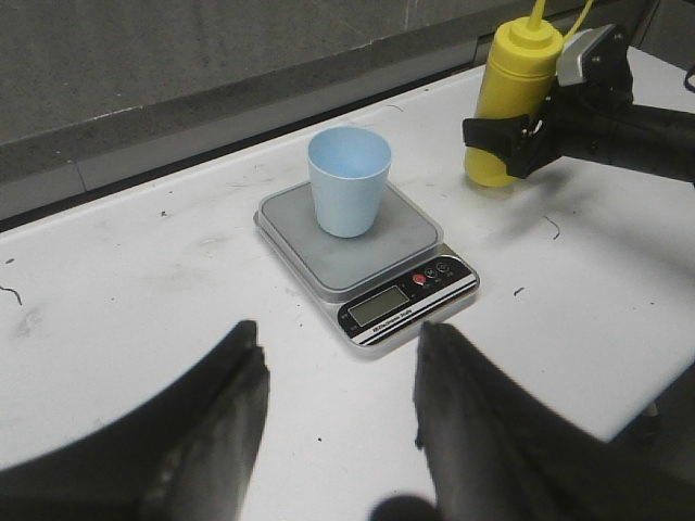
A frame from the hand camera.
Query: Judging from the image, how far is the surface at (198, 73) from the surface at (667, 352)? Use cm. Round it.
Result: 53 centimetres
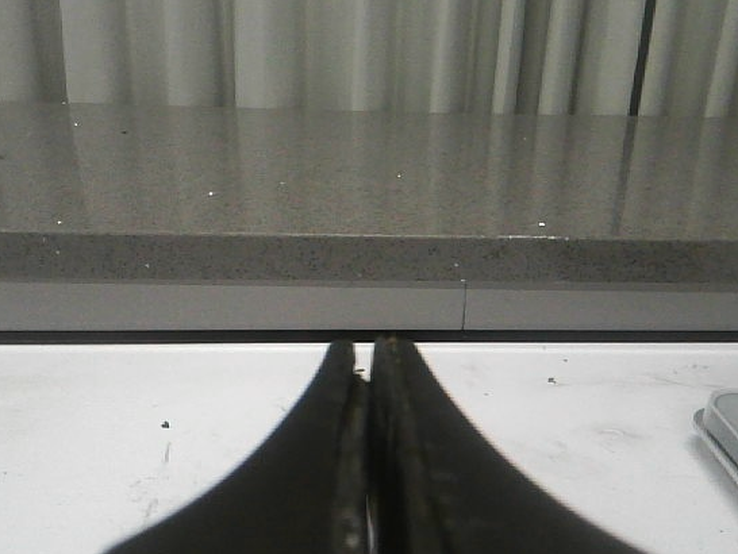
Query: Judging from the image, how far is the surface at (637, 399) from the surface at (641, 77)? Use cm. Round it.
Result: 82 centimetres
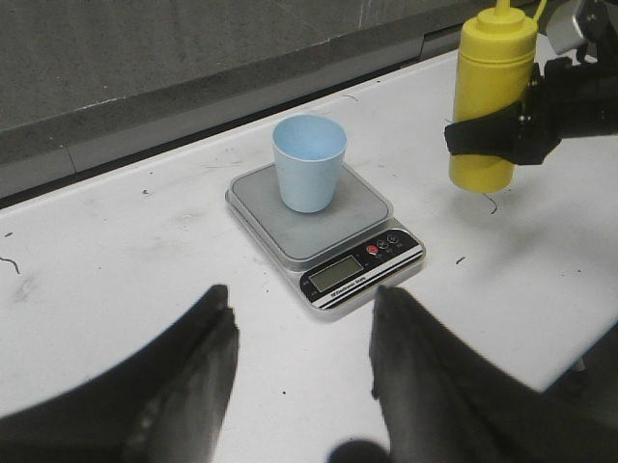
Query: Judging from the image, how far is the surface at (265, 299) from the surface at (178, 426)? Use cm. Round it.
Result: 40 centimetres
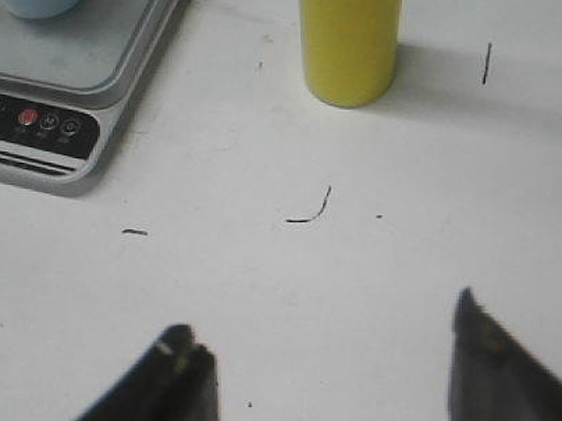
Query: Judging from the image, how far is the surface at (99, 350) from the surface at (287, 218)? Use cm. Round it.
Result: 13 centimetres
